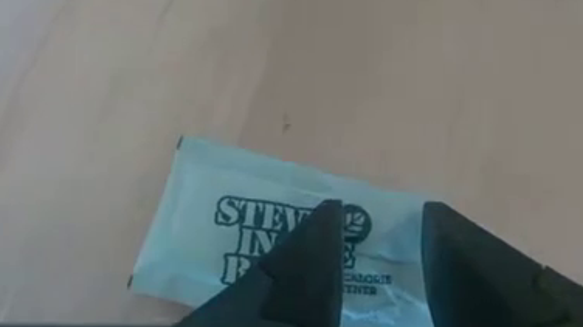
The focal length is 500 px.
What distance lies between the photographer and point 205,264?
4.21 inches

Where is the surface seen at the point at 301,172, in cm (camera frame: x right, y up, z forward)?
(0.2, -0.2, 11.4)

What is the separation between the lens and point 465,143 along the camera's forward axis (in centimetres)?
11.9

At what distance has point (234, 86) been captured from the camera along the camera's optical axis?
121 millimetres

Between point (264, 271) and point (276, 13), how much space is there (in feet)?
0.25

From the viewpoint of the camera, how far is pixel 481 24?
129 millimetres

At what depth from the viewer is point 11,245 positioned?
0.11 metres

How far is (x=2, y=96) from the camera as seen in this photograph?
118 mm

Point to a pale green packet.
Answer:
[196,233]

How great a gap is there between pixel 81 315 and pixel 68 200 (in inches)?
0.95

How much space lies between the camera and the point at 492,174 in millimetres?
117

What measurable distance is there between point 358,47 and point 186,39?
4.2 cm

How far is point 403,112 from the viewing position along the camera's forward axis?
0.396 ft

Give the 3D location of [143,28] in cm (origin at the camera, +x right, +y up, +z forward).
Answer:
(-3.6, 3.3, 12.4)
